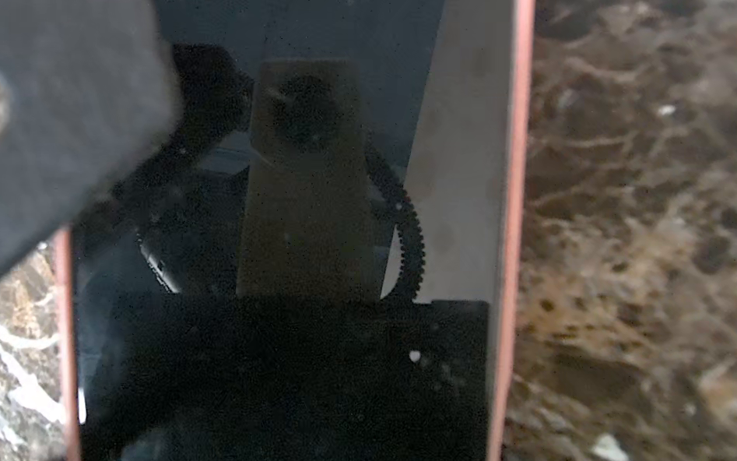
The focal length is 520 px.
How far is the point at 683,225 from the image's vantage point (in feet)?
0.293

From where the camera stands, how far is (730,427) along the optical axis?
93 mm

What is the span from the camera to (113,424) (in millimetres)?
83

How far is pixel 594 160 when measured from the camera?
91 mm

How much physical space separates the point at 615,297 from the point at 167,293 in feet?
0.239

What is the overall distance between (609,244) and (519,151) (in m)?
0.022

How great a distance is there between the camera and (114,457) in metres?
0.084

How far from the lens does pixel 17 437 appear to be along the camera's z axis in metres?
0.153

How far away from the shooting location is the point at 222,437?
0.280 feet

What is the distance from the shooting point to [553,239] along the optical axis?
3.75 inches

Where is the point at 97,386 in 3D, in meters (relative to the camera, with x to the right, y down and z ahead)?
(-0.045, 0.024, 0.081)

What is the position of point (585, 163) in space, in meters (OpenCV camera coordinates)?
(0.034, -0.011, 0.092)

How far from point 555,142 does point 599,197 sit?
11 millimetres

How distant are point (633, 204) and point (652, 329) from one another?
0.063ft
